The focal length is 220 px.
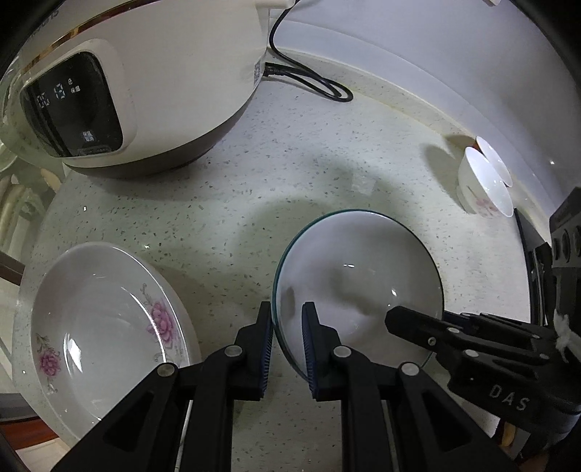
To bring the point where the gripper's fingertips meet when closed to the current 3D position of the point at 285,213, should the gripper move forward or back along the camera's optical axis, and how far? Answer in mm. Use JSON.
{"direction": "forward", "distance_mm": 29}

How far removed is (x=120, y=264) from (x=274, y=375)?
0.366 feet

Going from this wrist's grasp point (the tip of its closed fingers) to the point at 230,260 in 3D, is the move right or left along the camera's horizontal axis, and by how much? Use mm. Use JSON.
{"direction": "left", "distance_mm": 37}

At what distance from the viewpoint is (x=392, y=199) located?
187mm

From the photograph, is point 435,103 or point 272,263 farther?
point 435,103

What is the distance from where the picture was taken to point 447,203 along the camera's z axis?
0.207 metres

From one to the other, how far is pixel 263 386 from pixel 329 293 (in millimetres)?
88

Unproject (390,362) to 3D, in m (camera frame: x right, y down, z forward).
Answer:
(0.062, 0.069, 0.113)

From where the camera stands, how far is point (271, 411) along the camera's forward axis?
4.34 inches

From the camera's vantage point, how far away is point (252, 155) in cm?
17.4

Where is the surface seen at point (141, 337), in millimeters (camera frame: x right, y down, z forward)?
(-90, 54, 107)

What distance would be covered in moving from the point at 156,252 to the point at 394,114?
0.336 meters

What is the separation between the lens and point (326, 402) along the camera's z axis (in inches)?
4.62

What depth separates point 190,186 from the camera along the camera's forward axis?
0.153 m

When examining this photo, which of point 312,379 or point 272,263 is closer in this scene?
point 312,379

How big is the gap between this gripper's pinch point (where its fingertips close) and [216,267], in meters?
0.051

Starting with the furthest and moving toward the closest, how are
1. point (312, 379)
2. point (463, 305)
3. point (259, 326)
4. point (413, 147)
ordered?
point (413, 147), point (463, 305), point (259, 326), point (312, 379)

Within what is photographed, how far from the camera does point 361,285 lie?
0.142m

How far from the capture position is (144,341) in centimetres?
10.7

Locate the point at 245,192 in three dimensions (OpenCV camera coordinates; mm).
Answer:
(-32, -41, 159)

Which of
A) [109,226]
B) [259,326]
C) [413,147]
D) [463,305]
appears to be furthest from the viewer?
[413,147]

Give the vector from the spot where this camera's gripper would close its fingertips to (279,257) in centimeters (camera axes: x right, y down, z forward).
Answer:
(-0.6, -2.8, 1.6)

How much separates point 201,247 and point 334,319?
98 mm

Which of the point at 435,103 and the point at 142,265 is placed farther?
the point at 435,103

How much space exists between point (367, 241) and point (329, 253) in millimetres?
26

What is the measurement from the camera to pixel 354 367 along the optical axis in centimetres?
6.1

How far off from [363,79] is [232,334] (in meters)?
0.347
